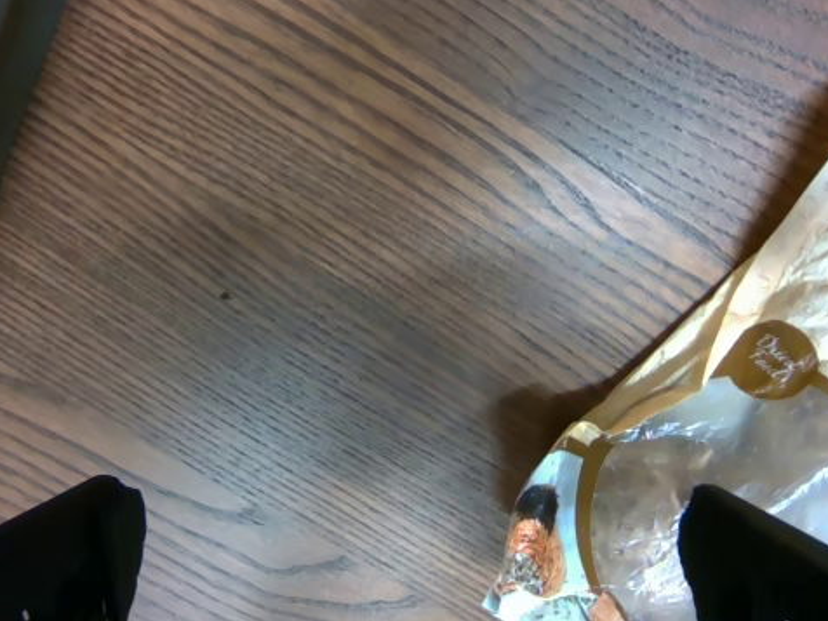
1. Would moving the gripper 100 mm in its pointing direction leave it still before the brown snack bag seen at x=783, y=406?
no
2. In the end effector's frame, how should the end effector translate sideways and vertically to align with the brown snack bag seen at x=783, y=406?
right 108 mm, then down 23 mm
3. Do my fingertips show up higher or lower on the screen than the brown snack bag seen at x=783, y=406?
lower
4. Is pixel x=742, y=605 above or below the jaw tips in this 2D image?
below
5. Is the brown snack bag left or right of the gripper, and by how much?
right 108 mm
